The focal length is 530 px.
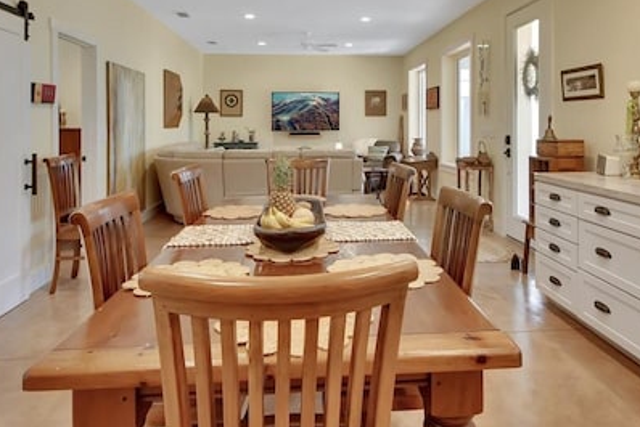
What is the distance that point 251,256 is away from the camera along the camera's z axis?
1679 millimetres

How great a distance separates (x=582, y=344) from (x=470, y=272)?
1729 millimetres

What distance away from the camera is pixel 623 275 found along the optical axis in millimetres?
2457

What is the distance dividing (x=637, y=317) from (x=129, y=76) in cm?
534

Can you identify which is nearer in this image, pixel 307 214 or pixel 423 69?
pixel 307 214

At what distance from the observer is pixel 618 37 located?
10.9 ft

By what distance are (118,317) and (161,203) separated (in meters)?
6.13

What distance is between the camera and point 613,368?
2535 millimetres

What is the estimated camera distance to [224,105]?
10023 mm

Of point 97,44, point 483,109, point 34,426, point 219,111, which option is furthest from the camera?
point 219,111

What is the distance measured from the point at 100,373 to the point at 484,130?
5519 millimetres

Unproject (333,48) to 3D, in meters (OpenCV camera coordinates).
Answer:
(0.25, -2.88, 9.15)

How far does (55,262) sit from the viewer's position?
396cm

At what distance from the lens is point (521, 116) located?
16.3ft

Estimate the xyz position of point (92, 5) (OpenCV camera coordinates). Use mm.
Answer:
(-2025, -1875, 4867)

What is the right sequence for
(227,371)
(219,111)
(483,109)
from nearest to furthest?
(227,371) < (483,109) < (219,111)

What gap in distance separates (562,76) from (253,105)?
22.4 ft

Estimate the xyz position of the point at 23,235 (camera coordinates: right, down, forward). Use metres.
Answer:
(-2.00, 0.14, 3.82)

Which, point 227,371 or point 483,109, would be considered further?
point 483,109

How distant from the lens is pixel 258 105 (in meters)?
10.0

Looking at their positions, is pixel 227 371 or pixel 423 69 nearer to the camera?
pixel 227 371

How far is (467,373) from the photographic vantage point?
3.48 feet

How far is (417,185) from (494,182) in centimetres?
253
